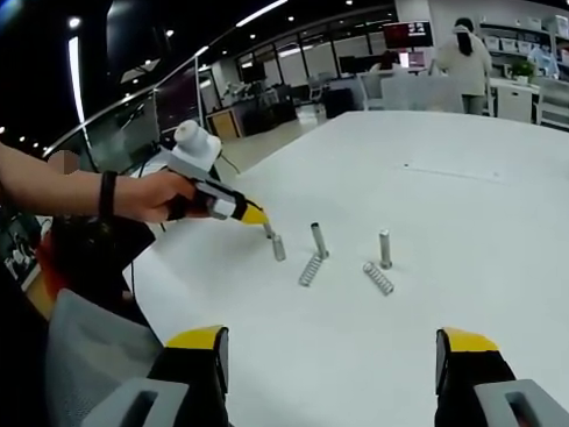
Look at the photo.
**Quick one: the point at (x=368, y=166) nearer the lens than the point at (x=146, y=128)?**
Yep.

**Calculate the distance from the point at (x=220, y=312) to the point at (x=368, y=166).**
Roughly 45.3 centimeters.

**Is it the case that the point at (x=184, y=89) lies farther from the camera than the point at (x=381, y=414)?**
Yep.

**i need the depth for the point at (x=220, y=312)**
Roughly 32.6 centimeters.

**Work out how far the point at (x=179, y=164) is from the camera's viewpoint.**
Roughly 31.8 centimeters.

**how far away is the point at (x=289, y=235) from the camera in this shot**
Roughly 42.7 centimeters.

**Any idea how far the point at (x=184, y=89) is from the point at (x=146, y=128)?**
Roughly 580.5 centimeters.

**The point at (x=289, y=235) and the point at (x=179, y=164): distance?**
Roughly 21.7 centimeters.

